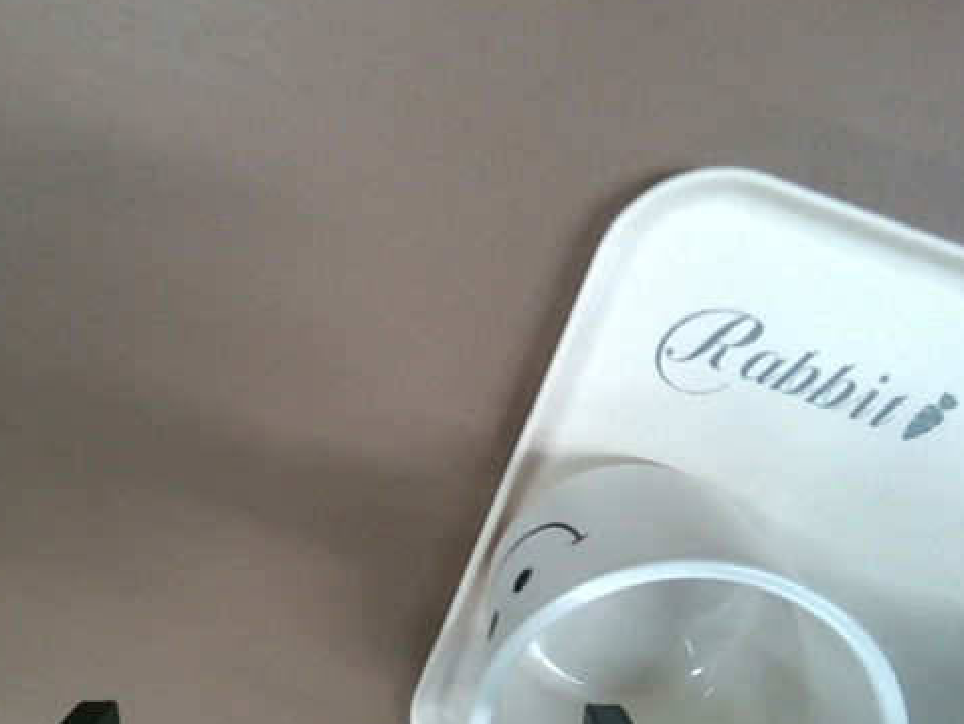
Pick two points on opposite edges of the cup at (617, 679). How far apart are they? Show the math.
True span: about 8.6 cm
Opposite edges: (476, 696), (880, 650)
Apparent span = sqrt((880 - 476)^2 + (696 - 650)^2) = 407 px
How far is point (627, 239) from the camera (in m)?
0.223
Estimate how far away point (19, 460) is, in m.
0.273
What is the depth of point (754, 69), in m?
0.213
